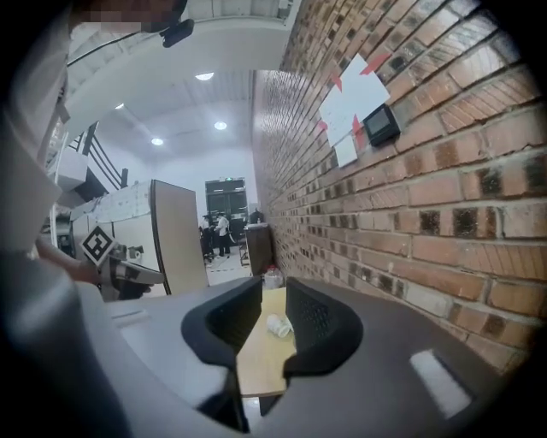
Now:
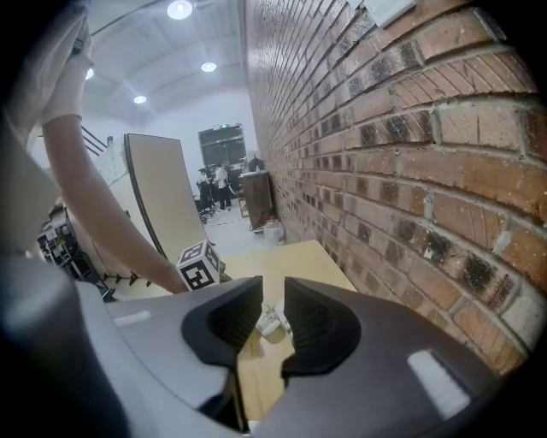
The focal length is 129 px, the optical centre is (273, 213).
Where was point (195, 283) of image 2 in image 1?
hidden
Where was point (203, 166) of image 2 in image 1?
[207, 212]
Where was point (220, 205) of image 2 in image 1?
[219, 252]
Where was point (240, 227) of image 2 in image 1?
[240, 274]
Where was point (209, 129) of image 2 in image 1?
[215, 180]
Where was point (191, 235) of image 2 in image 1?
[196, 277]
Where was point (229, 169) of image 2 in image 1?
[230, 218]
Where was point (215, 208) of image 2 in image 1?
[215, 254]
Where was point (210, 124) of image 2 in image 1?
[217, 176]
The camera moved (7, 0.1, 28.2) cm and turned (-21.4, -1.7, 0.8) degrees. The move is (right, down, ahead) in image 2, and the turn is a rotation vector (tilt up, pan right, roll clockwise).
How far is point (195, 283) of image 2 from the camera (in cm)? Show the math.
Same point in image 1: hidden, so can't triangulate
Depth ≈ 20.4 cm
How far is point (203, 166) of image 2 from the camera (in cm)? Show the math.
Same point in image 1: (207, 212)
Lens distortion: too large to triangulate
Depth ≈ 452.8 cm
